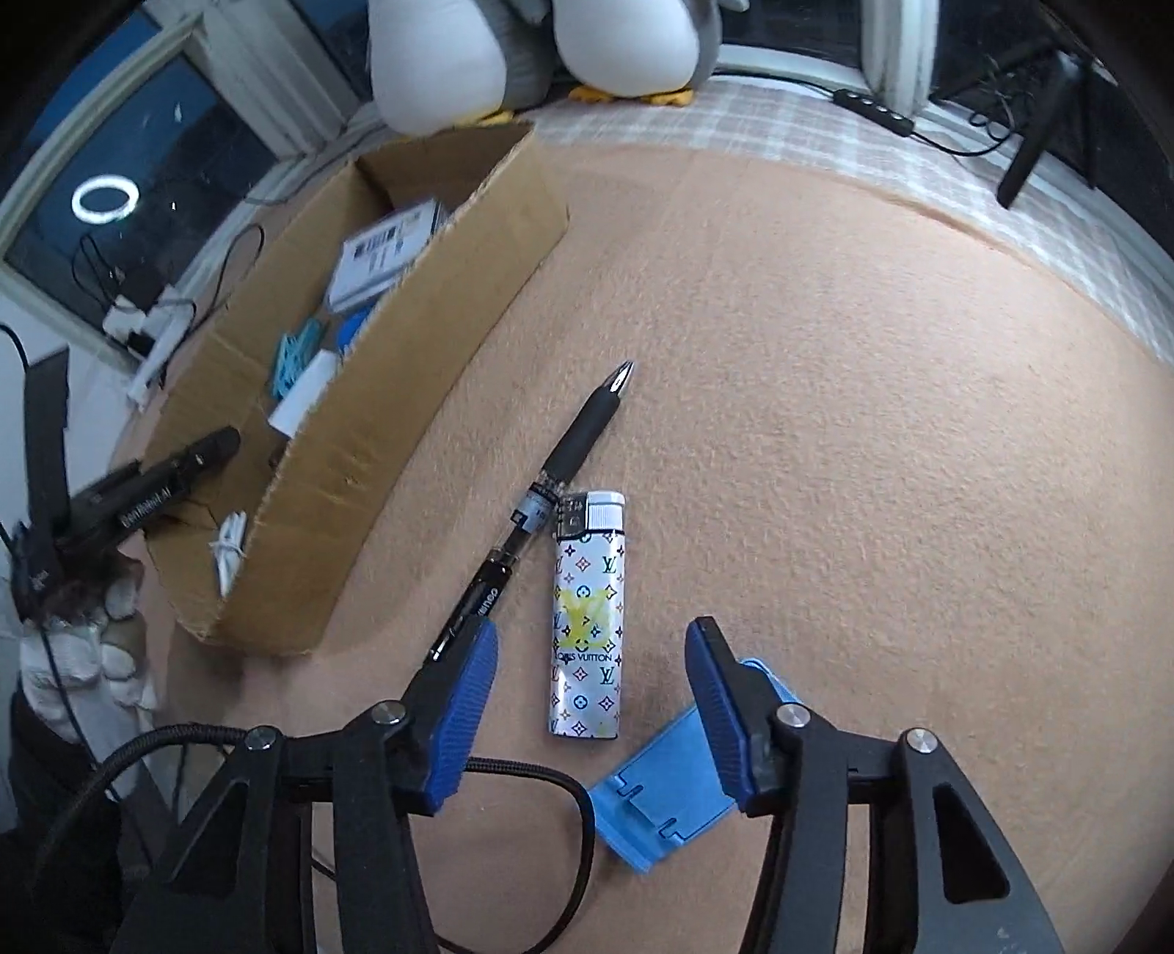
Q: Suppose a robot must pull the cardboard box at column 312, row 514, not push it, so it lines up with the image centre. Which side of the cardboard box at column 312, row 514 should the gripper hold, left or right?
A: Right.
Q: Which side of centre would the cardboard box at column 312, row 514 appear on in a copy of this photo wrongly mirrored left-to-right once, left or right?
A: Right.
